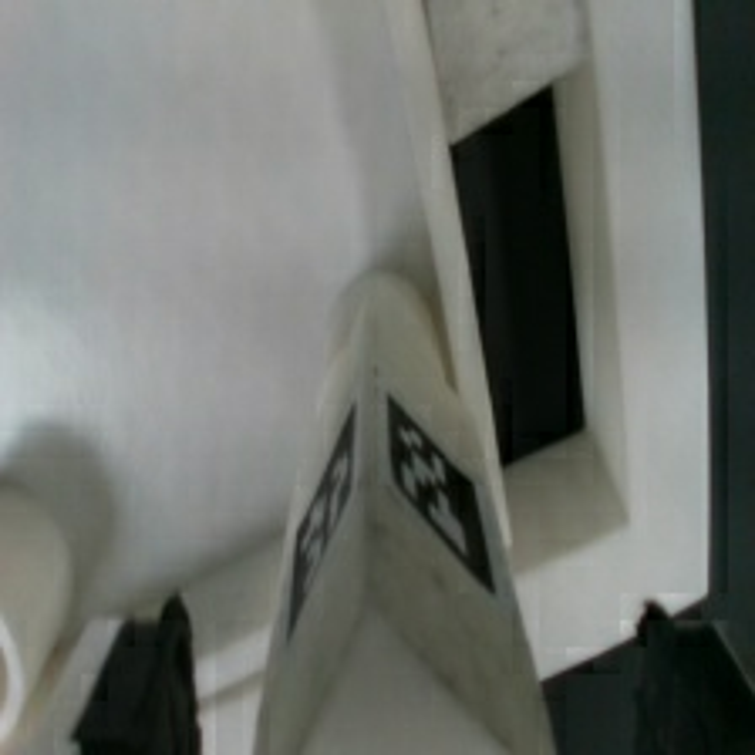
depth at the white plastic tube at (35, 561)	0.150 metres
